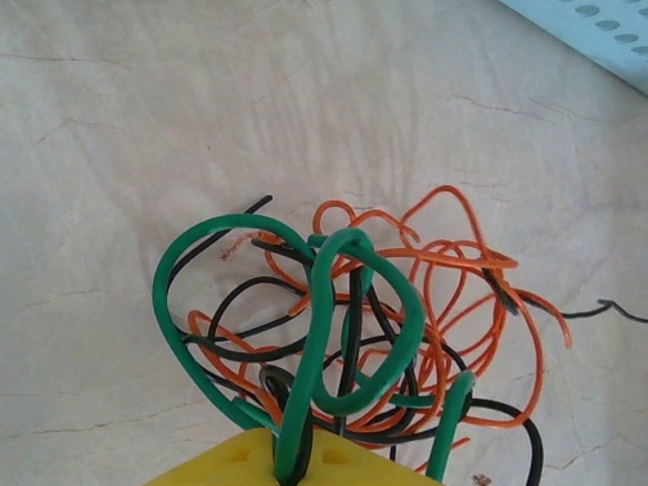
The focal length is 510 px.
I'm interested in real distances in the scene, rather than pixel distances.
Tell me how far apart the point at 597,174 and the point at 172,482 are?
0.808ft

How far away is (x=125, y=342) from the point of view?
0.12 metres

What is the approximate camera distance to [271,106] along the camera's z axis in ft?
0.49

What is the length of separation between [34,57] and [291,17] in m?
0.07

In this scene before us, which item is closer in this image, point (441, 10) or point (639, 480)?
point (441, 10)

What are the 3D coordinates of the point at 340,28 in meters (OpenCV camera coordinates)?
(0.005, -0.068, 0.164)

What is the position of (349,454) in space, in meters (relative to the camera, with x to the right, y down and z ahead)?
(0.004, 0.034, 0.079)

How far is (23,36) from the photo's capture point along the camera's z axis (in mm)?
113

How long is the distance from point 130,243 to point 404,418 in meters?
0.10

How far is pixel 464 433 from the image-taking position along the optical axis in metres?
0.20

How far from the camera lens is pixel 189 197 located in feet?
0.45

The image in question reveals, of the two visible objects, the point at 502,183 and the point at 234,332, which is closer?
the point at 234,332

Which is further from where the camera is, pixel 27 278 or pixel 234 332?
pixel 234 332

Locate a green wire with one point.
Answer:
[311,346]

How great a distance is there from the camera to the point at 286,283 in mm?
152

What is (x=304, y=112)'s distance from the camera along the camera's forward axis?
0.513 ft

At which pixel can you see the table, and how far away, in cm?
[35, 153], 11.4 cm

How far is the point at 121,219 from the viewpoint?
125 mm

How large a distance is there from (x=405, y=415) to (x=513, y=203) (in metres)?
0.11
